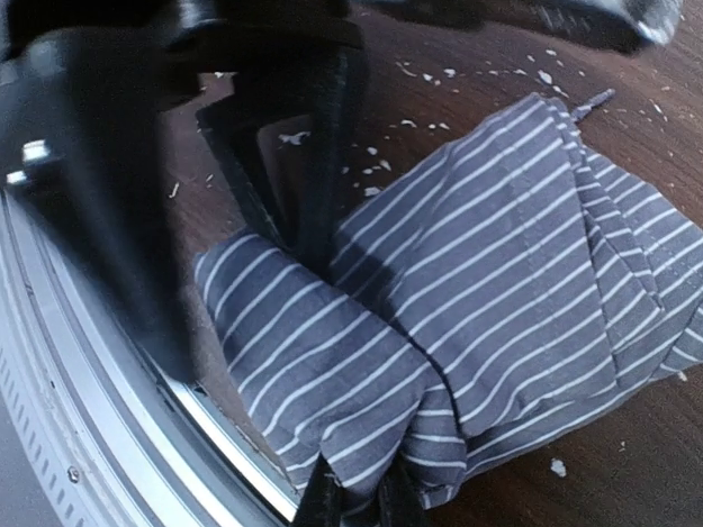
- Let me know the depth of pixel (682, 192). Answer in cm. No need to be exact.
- 10 cm
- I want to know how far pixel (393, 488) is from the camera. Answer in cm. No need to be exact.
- 7 cm
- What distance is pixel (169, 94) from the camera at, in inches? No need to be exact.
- 4 in
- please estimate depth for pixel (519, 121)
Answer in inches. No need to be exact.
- 4 in
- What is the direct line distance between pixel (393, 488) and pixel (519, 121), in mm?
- 104 mm
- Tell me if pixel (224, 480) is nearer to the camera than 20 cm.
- yes
